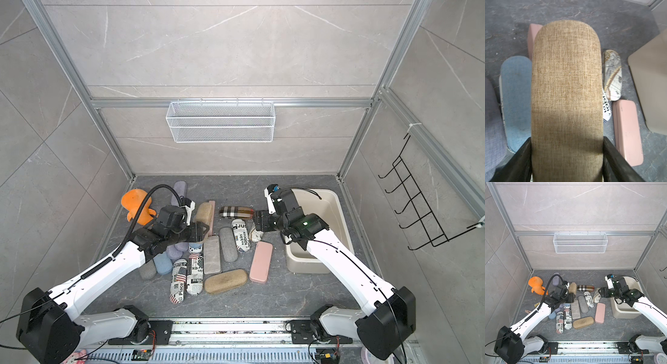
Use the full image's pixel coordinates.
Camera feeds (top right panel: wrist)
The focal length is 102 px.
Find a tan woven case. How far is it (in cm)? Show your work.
Position in the image: (567, 86)
Edges: (531, 100), (602, 100)
Size in the image = 602 − 531 = 71 px
Actual size ≈ 5.9 cm
Distance = focal length × actual size / size in the image = 102 × 5.9 / 71 = 8.5 cm
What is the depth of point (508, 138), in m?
0.172
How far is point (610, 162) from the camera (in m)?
0.075
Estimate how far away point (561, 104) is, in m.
0.080
